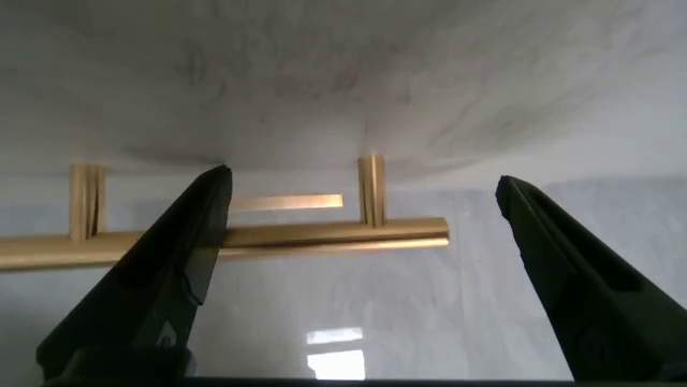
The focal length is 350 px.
[request] Between the point at (28, 345) and the point at (674, 227), which is at greater depth?
[reply] The farther one is the point at (674, 227).
[request] Tell me the distance between the camera and the point at (461, 334). Answer in millimetres. Roughly is fine.
[reply] The depth is 552mm.
[request] Determine whether the point at (667, 194) is positioned at a distance of less than 400mm from the camera. (yes/no)
[reply] no
[request] What is the Euclidean distance between the point at (469, 226) and the point at (461, 334)? Answer in millimetres. Roughly is fine.
[reply] I get 172mm.
[request] Are the camera and the point at (469, 226) more than 1100mm apart? (yes/no)
[reply] no
[request] Not the pixel distance, the real one: how far is the point at (28, 345) from the point at (511, 307)? Answer in millimetres. Roughly is fine.
[reply] About 700mm apart.
[request] Tell me the distance between the camera and the point at (511, 307). Answer in millimetres. Roughly is fine.
[reply] I'd say 571mm.
[request] Work out how far the point at (307, 342) is from the camera's viewpoint. Answer in millimetres. Roughly is fine.
[reply] Roughly 520mm from the viewpoint.
